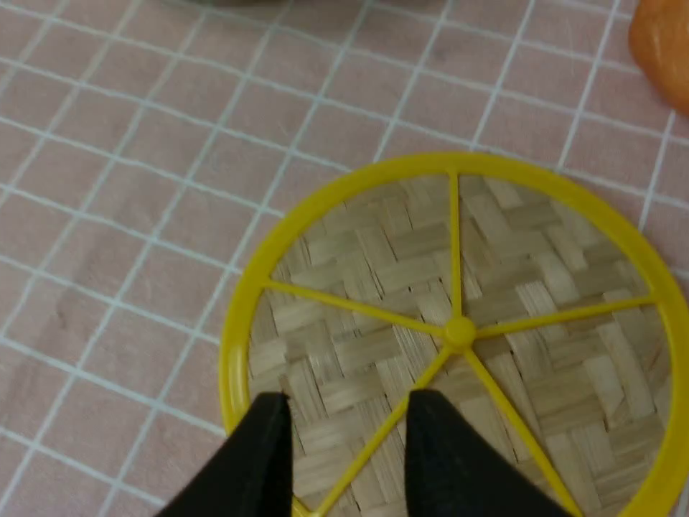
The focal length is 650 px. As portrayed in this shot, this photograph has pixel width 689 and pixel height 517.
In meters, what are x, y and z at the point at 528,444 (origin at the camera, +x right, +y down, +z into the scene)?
(0.076, 0.077, 0.272)

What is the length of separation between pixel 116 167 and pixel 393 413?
0.203 metres

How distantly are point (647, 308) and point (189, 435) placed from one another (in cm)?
21.4

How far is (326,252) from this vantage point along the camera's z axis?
0.310 meters

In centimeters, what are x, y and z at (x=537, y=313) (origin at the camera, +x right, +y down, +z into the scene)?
(8.5, 2.4, 28.9)

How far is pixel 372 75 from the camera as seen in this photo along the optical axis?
14.74 inches

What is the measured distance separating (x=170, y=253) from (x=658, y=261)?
236 mm

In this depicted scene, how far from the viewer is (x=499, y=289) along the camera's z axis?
295 millimetres

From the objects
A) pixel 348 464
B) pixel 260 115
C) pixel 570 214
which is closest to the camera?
pixel 348 464

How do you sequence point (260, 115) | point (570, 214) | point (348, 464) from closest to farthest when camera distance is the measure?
point (348, 464)
point (570, 214)
point (260, 115)

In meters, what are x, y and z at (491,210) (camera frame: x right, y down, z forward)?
(0.070, -0.023, 0.313)

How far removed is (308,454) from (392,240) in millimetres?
104

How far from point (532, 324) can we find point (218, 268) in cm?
15.4

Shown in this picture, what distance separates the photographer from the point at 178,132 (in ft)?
1.197

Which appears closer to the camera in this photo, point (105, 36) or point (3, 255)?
point (3, 255)

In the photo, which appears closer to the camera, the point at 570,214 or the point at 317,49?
the point at 570,214

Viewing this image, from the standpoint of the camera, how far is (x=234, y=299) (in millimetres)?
311

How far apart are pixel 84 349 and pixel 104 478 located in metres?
0.064

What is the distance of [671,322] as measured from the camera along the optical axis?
0.291 meters

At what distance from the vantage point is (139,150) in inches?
14.25

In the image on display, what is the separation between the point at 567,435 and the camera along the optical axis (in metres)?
0.275

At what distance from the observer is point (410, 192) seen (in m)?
0.321
